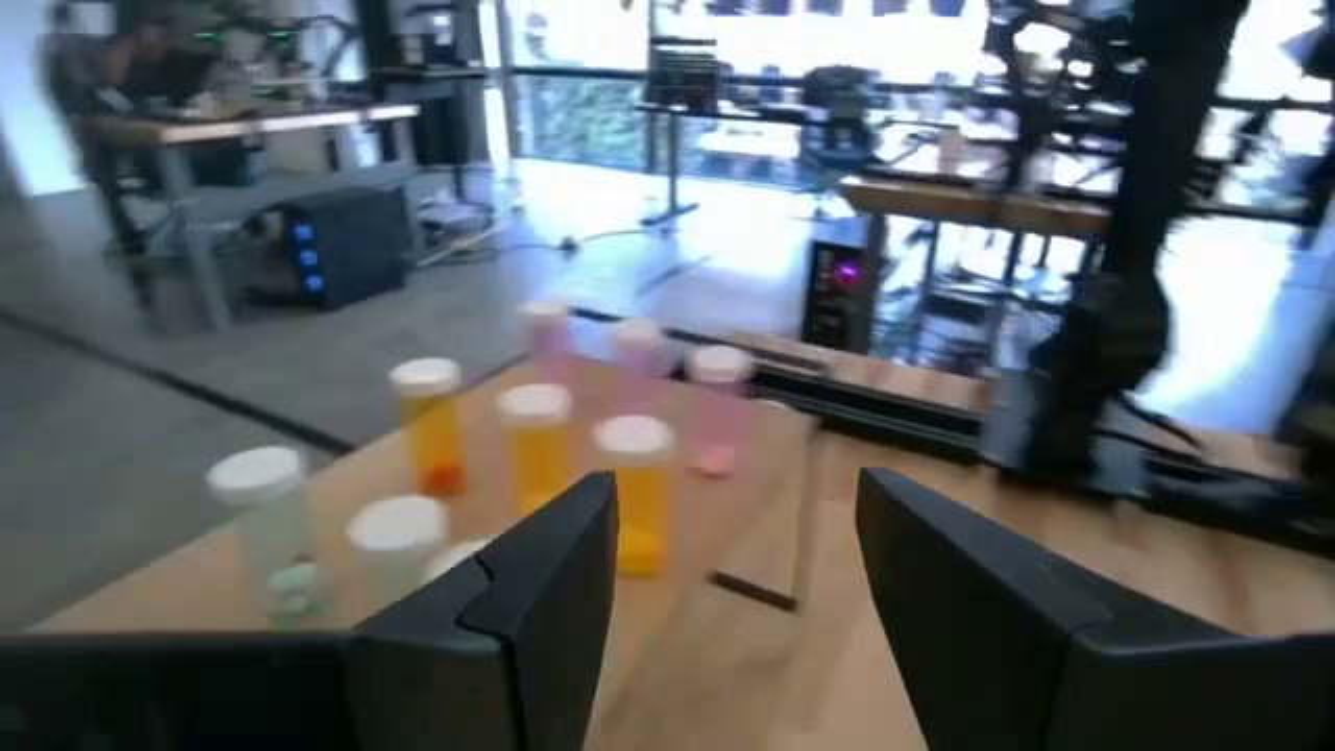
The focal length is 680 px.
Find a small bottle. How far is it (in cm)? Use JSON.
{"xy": [633, 439], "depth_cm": 25.0}
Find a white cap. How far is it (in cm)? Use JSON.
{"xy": [247, 480], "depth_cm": 22.0}
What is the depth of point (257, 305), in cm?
306.6
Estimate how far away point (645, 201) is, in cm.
470.7
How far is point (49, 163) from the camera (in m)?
3.979
